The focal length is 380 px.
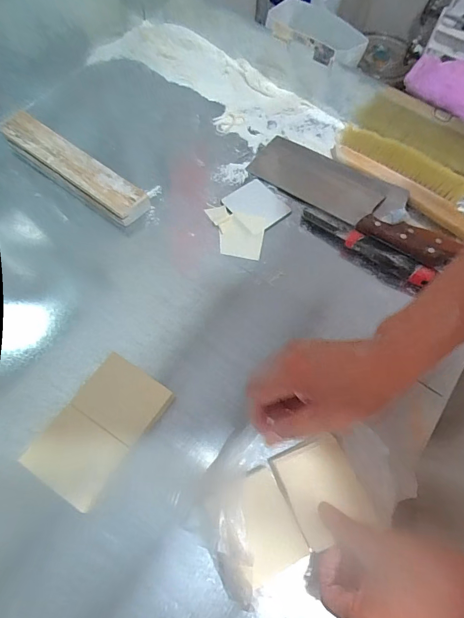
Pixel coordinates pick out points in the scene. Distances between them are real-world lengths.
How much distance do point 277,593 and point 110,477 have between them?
0.207 m

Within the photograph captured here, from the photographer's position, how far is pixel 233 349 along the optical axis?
0.489 m

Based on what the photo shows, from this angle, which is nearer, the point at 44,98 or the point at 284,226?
the point at 284,226

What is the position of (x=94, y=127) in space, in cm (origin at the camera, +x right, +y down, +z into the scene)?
(-22.7, -30.1, 63.8)

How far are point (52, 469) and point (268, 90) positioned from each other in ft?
2.308

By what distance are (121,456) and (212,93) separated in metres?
0.633

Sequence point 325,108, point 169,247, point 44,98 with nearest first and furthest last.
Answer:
point 169,247
point 44,98
point 325,108

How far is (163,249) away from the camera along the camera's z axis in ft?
1.811

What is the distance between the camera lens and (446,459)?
578 millimetres

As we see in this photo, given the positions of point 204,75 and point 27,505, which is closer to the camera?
point 27,505

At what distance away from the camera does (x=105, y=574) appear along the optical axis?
1.258ft

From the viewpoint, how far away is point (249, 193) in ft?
1.975

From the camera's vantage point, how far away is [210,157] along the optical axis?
0.638 meters

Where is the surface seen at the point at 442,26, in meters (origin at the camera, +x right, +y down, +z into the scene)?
(0.661, -0.889, 1.218)

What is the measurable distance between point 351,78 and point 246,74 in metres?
0.190

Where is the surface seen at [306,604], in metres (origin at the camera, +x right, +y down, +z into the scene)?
(0.074, 0.296, 0.381)

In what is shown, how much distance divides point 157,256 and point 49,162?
0.224 metres

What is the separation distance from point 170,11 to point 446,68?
53.0cm

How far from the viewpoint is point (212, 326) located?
1.644 feet

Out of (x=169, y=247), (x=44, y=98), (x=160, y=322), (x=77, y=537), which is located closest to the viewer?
(x=77, y=537)

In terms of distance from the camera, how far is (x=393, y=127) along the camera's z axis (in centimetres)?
66.6

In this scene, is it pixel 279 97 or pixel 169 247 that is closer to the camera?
pixel 169 247

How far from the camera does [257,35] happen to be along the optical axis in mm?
683
